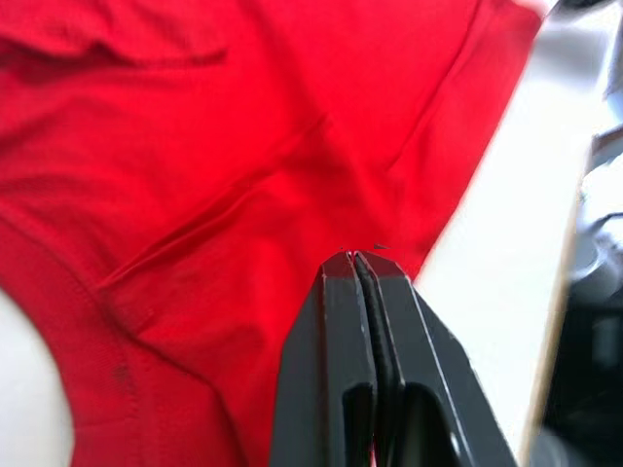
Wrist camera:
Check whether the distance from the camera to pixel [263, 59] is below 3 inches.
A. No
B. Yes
A
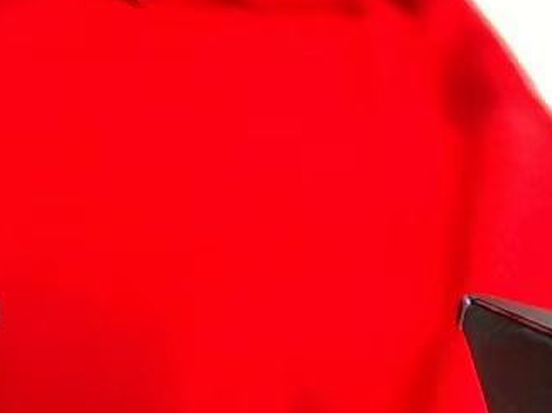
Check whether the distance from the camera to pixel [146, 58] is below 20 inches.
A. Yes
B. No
A
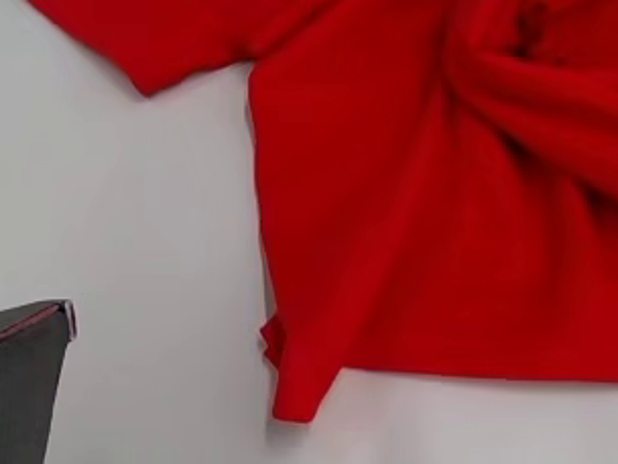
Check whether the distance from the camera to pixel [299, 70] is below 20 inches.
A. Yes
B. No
A
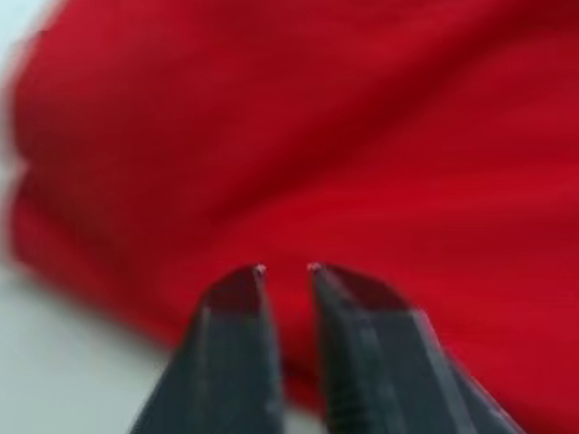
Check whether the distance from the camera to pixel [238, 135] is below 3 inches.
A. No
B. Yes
A
